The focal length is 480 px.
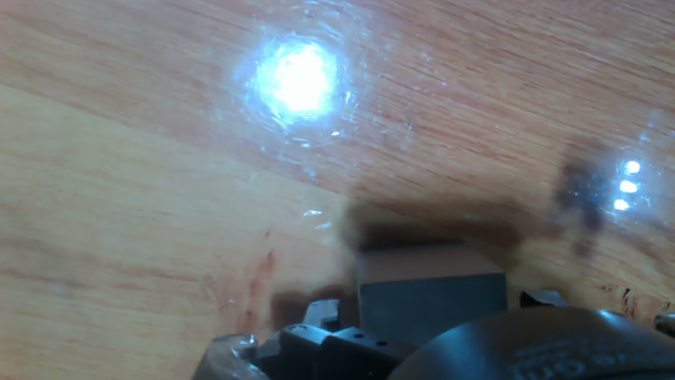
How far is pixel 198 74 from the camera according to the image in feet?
0.80

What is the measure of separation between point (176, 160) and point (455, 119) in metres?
0.15

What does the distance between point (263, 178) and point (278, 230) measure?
0.03 m

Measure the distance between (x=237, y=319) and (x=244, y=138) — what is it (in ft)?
0.32

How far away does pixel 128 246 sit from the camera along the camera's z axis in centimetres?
25.2

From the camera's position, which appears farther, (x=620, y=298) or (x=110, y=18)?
(x=620, y=298)

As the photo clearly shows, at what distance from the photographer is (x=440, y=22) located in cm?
24.5

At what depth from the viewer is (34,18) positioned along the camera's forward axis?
0.785 ft

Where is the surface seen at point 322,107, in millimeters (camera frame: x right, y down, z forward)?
(-12, -45, 248)

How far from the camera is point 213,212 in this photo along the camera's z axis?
9.89 inches

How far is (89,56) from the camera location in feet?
0.79

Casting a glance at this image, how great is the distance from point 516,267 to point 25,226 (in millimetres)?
260

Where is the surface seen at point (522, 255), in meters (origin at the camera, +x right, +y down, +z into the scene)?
(0.096, 0.034, 0.259)

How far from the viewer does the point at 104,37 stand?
0.24m

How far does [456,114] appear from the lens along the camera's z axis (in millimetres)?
250

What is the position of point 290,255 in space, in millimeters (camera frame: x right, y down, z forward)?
(-29, 34, 255)

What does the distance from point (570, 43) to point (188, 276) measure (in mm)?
234

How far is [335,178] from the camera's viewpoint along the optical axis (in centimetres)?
25.2

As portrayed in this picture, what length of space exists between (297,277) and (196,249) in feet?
0.18
